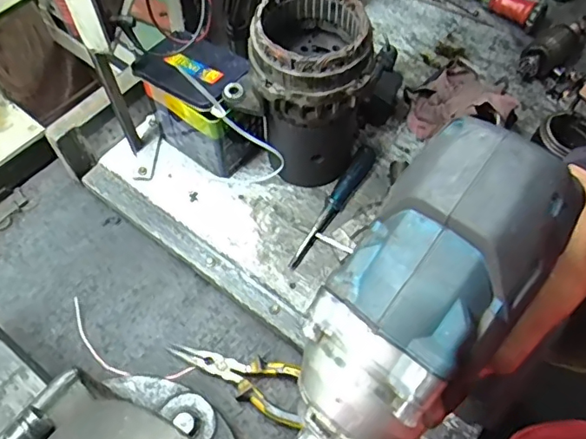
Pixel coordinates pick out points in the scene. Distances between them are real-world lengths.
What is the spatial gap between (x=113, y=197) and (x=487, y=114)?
51.6 centimetres

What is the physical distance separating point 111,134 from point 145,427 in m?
0.470

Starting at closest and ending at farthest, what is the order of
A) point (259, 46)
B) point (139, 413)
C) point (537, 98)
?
1. point (139, 413)
2. point (259, 46)
3. point (537, 98)

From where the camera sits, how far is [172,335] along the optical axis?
0.636 metres

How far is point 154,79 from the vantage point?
2.037ft

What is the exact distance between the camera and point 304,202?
27.34 inches

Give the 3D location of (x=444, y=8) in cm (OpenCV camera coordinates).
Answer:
(26.8, -37.5, 89.4)

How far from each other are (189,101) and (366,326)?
1.578 ft

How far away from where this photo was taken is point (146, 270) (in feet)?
2.237

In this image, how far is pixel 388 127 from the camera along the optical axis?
75.8 centimetres

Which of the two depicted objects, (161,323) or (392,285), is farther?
(161,323)

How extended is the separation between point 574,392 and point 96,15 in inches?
61.59

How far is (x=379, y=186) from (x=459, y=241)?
1.785 feet

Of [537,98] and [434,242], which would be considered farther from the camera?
[537,98]

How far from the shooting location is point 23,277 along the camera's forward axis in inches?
26.87

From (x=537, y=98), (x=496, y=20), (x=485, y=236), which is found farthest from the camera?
(x=496, y=20)

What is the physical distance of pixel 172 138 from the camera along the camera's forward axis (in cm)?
71.4

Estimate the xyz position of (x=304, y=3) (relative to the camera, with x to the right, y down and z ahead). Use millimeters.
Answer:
(13, -239, 563)

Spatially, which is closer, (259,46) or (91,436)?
(91,436)

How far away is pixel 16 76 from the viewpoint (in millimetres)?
1616

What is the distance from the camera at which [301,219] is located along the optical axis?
2.232ft

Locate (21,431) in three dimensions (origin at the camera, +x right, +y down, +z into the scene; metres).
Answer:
(-0.193, 0.151, 0.383)

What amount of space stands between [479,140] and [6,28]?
171.5 centimetres
